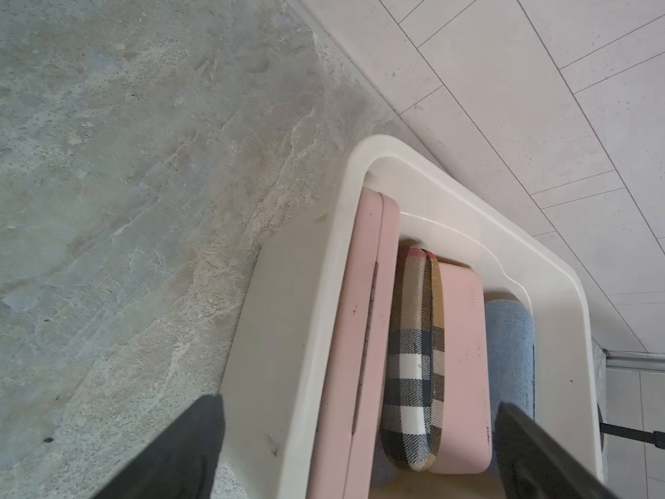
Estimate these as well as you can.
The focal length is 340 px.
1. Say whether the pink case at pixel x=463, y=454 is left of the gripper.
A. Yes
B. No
B
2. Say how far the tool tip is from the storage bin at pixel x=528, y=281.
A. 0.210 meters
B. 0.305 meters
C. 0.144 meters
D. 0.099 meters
B
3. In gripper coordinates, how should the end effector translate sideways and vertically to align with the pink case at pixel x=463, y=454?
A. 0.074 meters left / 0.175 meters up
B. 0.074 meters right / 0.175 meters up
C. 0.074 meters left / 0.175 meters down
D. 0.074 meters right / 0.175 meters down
D
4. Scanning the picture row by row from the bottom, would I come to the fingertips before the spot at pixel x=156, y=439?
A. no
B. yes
A
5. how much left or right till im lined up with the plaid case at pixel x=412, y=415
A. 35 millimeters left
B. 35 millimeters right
B
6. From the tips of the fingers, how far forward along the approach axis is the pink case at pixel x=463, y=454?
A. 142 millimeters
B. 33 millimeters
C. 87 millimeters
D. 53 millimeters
C
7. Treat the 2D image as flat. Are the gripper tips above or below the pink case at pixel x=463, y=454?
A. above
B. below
A
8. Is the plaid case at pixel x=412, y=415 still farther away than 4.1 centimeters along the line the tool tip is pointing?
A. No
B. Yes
B
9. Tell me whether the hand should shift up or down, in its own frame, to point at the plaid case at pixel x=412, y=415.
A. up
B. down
B
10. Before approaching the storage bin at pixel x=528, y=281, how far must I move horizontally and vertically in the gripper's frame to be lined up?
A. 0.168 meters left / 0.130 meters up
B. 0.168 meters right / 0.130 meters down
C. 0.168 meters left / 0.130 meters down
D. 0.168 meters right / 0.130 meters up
B
